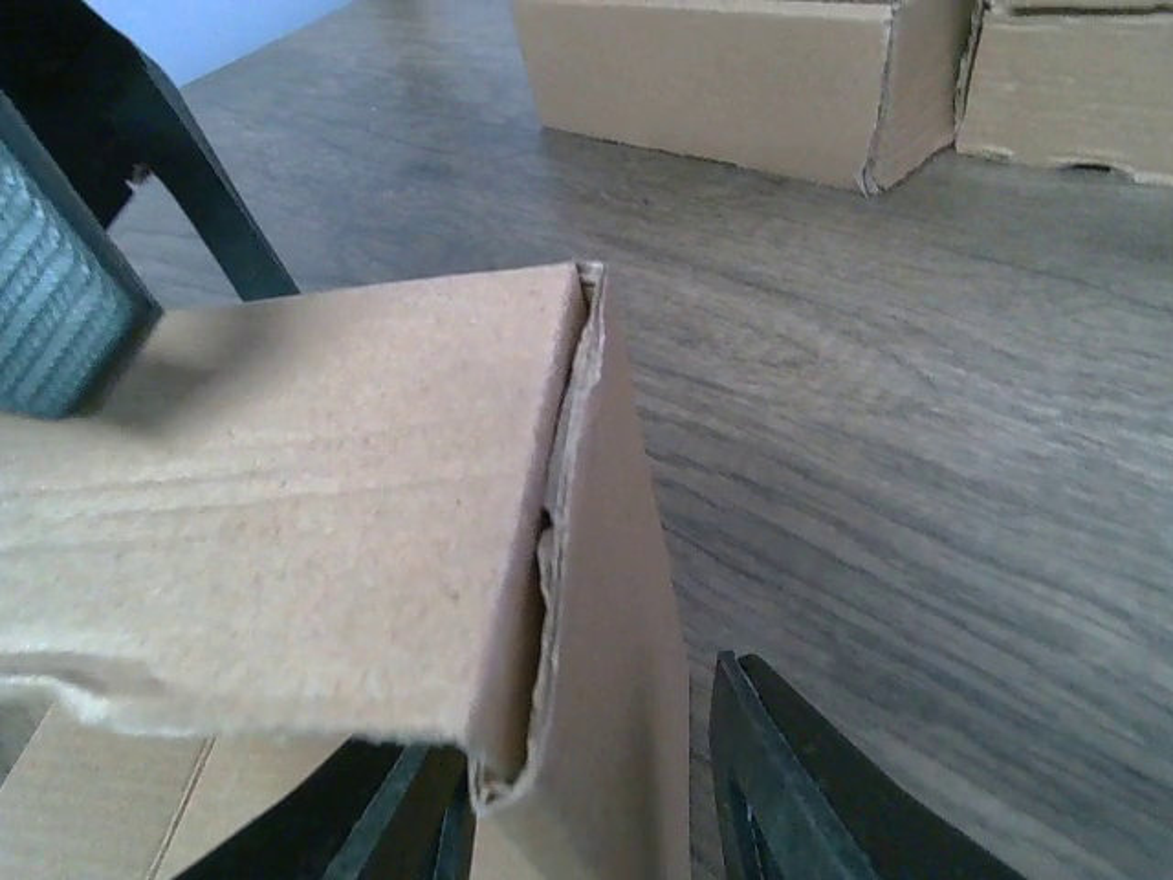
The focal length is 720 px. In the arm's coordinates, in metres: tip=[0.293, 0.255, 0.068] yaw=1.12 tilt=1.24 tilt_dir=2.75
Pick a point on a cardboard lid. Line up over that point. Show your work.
Cardboard lid: at (283, 539)
Going straight down, the gripper lands at: (594, 698)
Gap right in the image ≈ -0.018 m
Gap up in the image ≈ -0.006 m (as if seen from straight overhead; perspective puts the point's pixel above the landing spot)
Image right, in the arm's axes = (cos(yaw), sin(yaw)) = (cos(1.12), sin(1.12)) = (0.436, 0.900)
Image up, in the arm's axes = (-sin(yaw), cos(yaw)) = (-0.900, 0.436)
Move = gap right × image right + gap up × image up = -0.018 × (0.436, 0.900) + (-0.006) × (-0.900, 0.436) = (-0.002, -0.019) m
Goal = tip + move = (0.293, 0.255) + (-0.002, -0.019) = (0.291, 0.236) m
Distance to move = √((-0.002)² + (-0.019)²) = 0.019 m
Lined up to begin with (within 0.02 m)? 0.019 < 0.02, so yes
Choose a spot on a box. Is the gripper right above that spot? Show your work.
Box: at (825, 92)
Going straight down, the gripper lands at: (594, 698)
Gap right in the image ≈ 0.082 m
Gap up in the image ≈ 0.222 m
Image right, in the arm's axes = (cos(yaw), sin(yaw)) = (cos(1.12), sin(1.12)) = (0.436, 0.900)
Image up, in the arm's axes = (-sin(yaw), cos(yaw)) = (-0.900, 0.436)
Move = gap right × image right + gap up × image up = 0.082 × (0.436, 0.900) + 0.222 × (-0.900, 0.436) = (-0.164, 0.171) m
Goal = tip + move = (0.293, 0.255) + (-0.164, 0.171) = (0.129, 0.426) m
Distance to move = √((-0.164)² + 0.171²) = 0.237 m
Lined up (within 0.02 m)? 0.237 ≥ 0.02, so no
